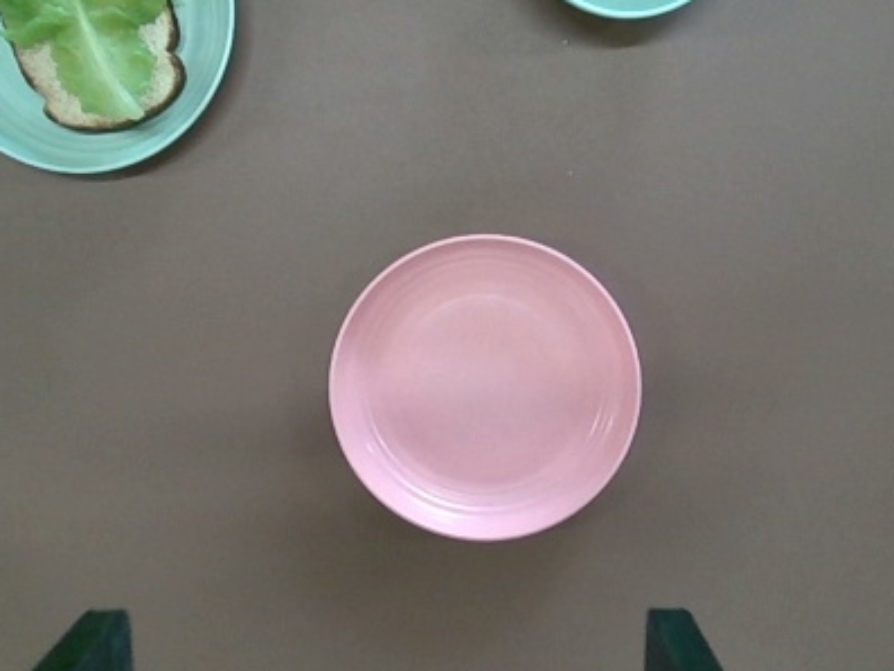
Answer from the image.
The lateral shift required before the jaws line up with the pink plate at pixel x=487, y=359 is 3.7 cm right.
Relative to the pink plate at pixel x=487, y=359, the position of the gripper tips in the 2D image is lower.
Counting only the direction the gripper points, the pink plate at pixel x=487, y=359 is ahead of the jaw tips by 40.9 cm.
